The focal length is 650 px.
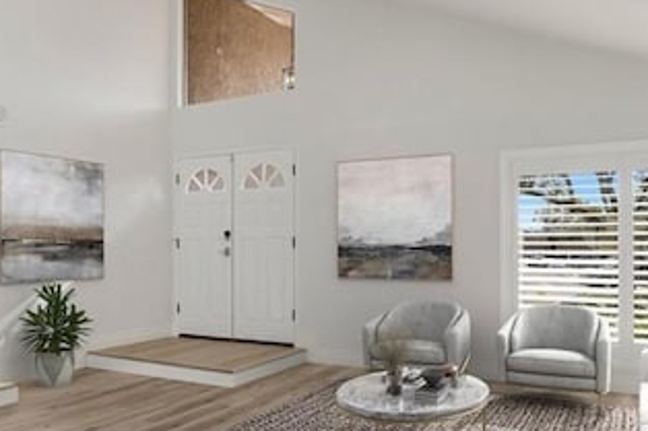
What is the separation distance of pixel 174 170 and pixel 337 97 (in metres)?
2.28

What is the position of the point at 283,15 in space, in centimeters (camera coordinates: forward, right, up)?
(729, -45, 220)

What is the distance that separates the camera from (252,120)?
7.29 meters

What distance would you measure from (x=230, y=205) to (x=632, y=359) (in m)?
4.31

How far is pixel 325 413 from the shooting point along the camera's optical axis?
4.83 m

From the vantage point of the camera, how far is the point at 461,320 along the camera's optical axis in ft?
18.4

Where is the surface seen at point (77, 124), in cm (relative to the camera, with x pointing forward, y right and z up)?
(669, -255, 93)

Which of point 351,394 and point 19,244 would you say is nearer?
point 351,394

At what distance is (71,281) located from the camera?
6488 millimetres

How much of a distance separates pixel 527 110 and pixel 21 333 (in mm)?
5047

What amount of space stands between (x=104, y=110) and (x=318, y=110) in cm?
231

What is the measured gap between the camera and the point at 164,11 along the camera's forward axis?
25.7 feet

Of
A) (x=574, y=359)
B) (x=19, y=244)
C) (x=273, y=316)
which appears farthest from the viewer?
(x=273, y=316)

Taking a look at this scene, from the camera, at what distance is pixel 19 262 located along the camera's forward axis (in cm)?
597

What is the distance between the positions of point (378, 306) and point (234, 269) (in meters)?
1.80

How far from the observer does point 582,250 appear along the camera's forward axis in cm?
576

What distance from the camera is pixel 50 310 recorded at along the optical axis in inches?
230

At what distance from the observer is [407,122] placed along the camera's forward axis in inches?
255

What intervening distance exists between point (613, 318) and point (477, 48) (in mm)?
2688

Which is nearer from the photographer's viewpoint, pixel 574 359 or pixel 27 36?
pixel 574 359

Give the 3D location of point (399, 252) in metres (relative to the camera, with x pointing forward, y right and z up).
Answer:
(6.42, 0.73, -0.37)

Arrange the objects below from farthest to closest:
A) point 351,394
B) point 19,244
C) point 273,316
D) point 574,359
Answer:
point 273,316
point 19,244
point 574,359
point 351,394
